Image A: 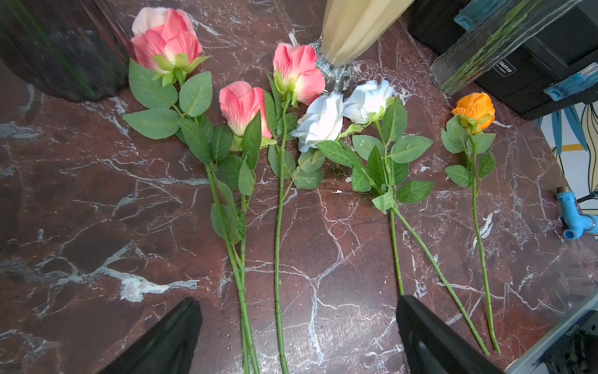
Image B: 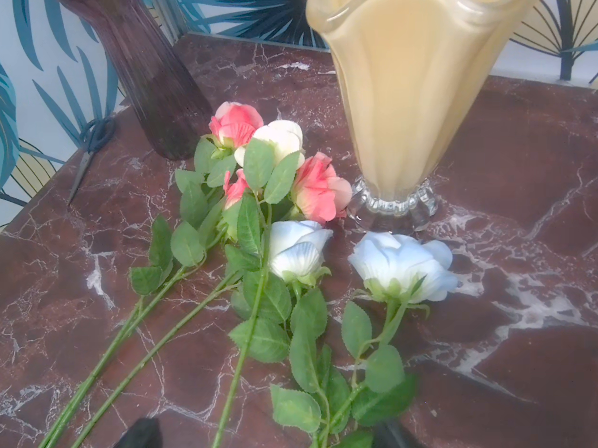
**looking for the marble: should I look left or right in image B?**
right

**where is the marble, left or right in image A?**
left

